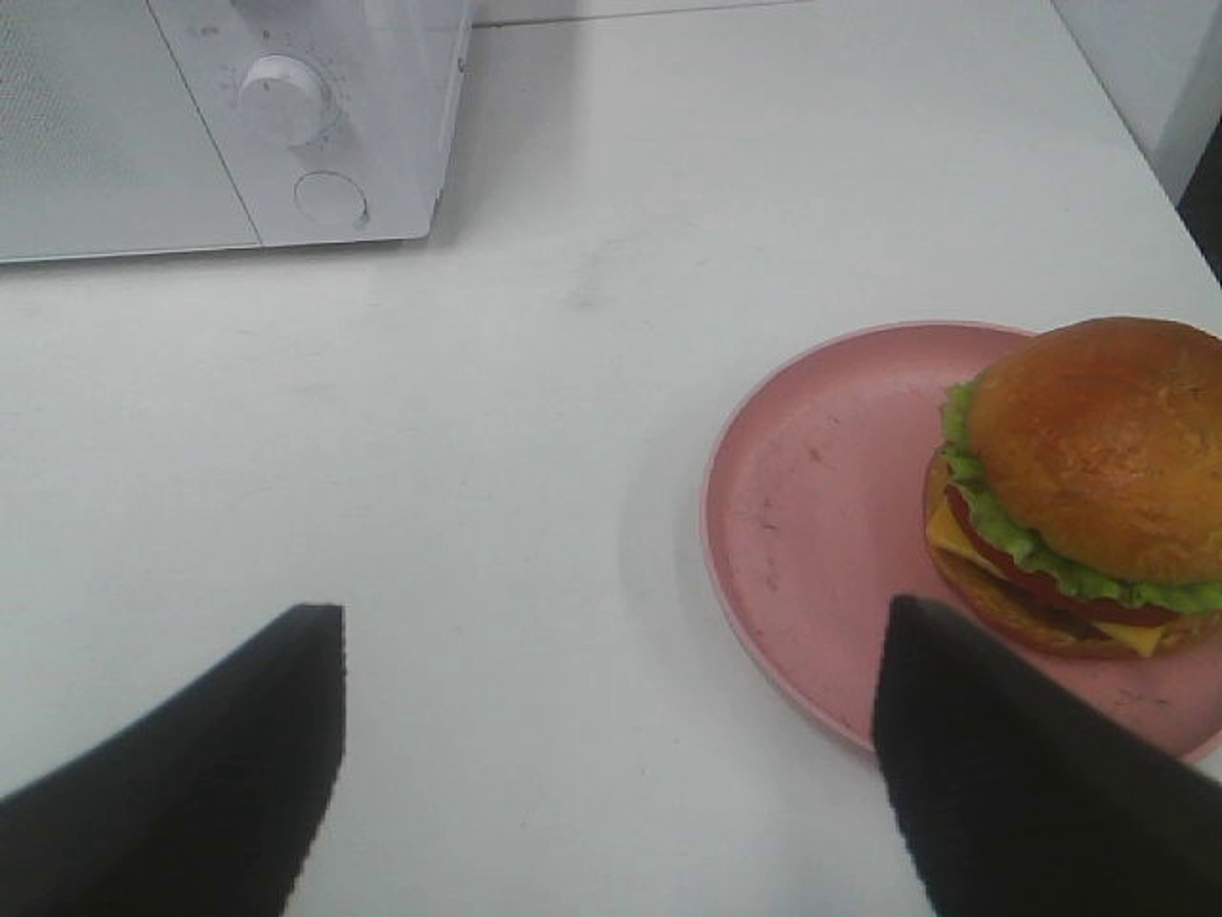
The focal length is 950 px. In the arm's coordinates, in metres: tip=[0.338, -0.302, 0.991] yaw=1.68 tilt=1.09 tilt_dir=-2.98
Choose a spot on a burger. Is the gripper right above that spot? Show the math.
Burger: pixel (1089, 488)
Spot straight below the gripper: below the image
Gap right in the image ≈ 0.141 m
Gap up in the image ≈ 0.126 m
Image right, in the arm's axes = (cos(yaw), sin(yaw)) = (cos(1.68), sin(1.68)) = (-0.109, 0.994)
Image up, in the arm's axes = (-sin(yaw), cos(yaw)) = (-0.994, -0.109)
Move = gap right · image right + gap up · image up = 0.141 · (-0.109, 0.994) + 0.126 · (-0.994, -0.109) = (-0.141, 0.126) m
New position = tip + move = (0.338, -0.302) + (-0.141, 0.126) = (0.197, -0.176) m
Distance to move = √((-0.141)² + 0.126²) = 0.189 m
Lined up (within 0.02 m)? 0.189 ≥ 0.02, so no
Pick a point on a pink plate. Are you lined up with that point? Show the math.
Pink plate: pixel (821, 516)
Spot straight below the gripper: below the image
Gap right in the image ≈ 0.074 m
Gap up in the image ≈ 0.177 m
Image right, in the arm's axes = (cos(yaw), sin(yaw)) = (cos(1.68), sin(1.68)) = (-0.109, 0.994)
Image up, in the arm's axes = (-sin(yaw), cos(yaw)) = (-0.994, -0.109)
Move = gap right · image right + gap up · image up = 0.074 · (-0.109, 0.994) + 0.177 · (-0.994, -0.109) = (-0.184, 0.054) m
New position = tip + move = (0.338, -0.302) + (-0.184, 0.054) = (0.154, -0.248) m
Distance to move = √((-0.184)² + 0.054²) = 0.192 m
Lined up (within 0.02 m)? 0.192 ≥ 0.02, so no
